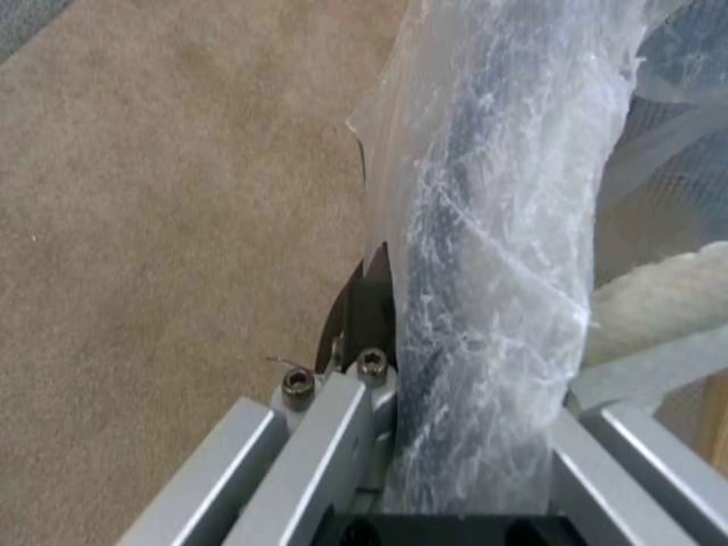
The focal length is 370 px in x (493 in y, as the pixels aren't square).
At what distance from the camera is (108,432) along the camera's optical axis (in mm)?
350

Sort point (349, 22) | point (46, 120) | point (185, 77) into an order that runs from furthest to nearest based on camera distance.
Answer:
1. point (349, 22)
2. point (185, 77)
3. point (46, 120)

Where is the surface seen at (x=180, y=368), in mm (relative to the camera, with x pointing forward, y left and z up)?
(388, 193, -73)

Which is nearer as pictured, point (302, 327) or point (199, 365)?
point (199, 365)

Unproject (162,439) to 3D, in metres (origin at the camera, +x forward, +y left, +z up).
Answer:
(0.360, 0.197, -0.120)

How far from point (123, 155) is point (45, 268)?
0.449ft

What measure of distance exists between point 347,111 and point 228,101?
0.18 m

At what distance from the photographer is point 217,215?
0.47 meters

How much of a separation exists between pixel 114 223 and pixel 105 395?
0.15 meters

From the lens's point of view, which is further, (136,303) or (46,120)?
(46,120)

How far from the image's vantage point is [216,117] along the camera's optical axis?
0.53 meters

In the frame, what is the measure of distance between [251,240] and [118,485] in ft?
0.78

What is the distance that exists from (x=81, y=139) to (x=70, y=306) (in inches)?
6.91

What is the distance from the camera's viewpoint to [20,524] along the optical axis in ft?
1.01

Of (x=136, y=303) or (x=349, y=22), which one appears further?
(x=349, y=22)

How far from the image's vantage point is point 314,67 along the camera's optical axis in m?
0.63

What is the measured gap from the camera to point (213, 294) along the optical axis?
0.43 metres

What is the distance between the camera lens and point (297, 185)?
1.711ft

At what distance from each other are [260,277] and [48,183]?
25.5 centimetres

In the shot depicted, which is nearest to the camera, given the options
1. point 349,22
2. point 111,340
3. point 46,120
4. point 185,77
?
point 111,340

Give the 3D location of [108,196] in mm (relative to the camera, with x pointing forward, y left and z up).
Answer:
(438, 304, 71)

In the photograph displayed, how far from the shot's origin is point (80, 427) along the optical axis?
345 millimetres

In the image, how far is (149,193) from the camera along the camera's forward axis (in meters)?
0.45
